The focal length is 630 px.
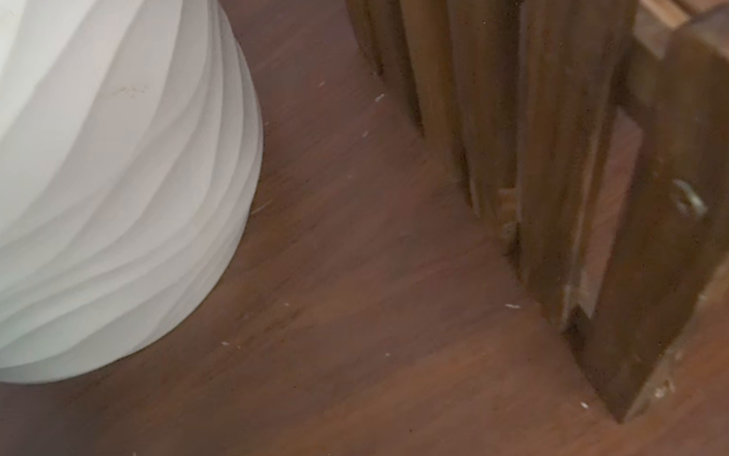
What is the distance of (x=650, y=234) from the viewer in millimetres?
153

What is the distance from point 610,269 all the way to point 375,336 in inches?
4.58

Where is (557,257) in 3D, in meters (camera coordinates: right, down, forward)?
(0.062, 0.009, 0.221)

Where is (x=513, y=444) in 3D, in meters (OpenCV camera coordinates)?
(0.054, 0.076, 0.249)

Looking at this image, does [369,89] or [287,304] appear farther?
[369,89]

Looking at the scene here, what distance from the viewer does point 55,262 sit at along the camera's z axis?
197 mm

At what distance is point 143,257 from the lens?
22.6cm

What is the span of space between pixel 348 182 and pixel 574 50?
179 millimetres

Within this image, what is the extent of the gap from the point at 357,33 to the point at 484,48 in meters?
0.16

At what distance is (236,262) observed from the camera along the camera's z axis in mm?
302

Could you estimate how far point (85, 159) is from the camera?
18.3 cm

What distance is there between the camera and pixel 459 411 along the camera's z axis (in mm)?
258

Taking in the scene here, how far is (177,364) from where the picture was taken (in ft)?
0.93

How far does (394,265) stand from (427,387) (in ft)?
0.17

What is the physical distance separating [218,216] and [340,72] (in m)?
0.12

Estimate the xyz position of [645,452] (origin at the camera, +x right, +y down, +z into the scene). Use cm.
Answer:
(9.7, 7.5, 24.3)

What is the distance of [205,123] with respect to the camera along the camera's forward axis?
0.764ft

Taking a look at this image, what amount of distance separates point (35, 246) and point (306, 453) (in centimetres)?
13.4

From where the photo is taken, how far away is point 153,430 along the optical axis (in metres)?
0.27

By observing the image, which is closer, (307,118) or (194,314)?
(194,314)
